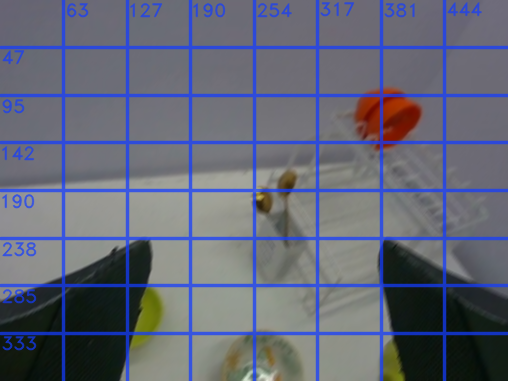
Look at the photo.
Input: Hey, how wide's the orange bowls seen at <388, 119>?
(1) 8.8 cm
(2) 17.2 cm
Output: (1) 8.8 cm
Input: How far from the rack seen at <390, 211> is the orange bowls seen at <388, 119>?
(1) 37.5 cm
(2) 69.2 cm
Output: (1) 37.5 cm
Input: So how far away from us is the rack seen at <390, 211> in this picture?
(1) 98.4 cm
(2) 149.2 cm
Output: (1) 98.4 cm
